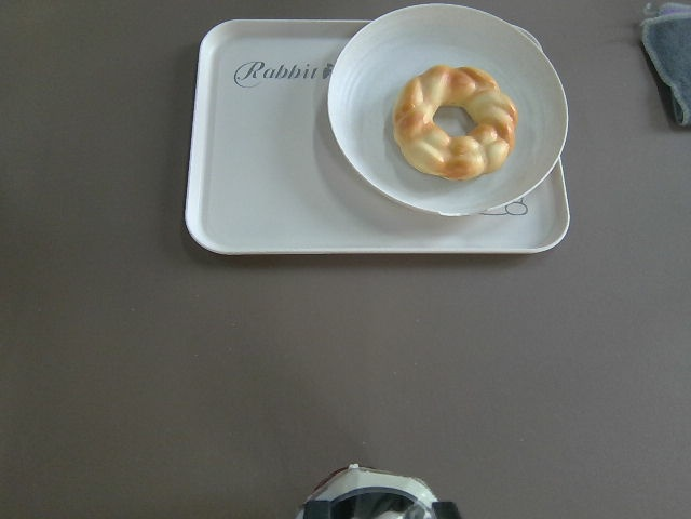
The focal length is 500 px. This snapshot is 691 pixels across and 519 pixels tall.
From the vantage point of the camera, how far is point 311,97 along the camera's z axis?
0.44 m

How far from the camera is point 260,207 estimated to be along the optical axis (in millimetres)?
408

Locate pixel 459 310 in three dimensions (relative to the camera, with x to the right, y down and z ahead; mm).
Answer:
(88, 38, 390)

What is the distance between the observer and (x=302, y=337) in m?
0.38

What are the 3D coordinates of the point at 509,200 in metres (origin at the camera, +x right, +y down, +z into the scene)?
(0.127, -0.048, 0.392)

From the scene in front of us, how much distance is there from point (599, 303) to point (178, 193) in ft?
1.15

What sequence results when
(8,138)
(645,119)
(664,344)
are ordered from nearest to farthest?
(664,344) < (8,138) < (645,119)

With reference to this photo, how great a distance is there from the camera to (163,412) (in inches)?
14.15

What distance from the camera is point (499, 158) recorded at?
0.40 metres

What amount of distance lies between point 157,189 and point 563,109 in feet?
1.12

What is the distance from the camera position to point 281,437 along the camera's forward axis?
35.8 cm

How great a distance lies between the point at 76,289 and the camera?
38.4 centimetres

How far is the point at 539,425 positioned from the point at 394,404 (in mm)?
107

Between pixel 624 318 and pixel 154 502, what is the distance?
14.67 inches

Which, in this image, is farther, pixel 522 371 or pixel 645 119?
pixel 645 119

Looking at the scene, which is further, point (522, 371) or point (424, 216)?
point (424, 216)

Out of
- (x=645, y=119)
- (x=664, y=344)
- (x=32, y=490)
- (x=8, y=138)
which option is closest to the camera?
(x=32, y=490)

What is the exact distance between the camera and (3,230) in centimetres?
39.5

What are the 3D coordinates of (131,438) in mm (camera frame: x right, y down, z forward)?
(-151, 124, 354)

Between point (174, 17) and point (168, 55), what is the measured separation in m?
0.04

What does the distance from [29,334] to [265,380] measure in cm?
17.9

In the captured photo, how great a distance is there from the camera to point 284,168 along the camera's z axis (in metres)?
0.42

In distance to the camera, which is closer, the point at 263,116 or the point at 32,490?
the point at 32,490
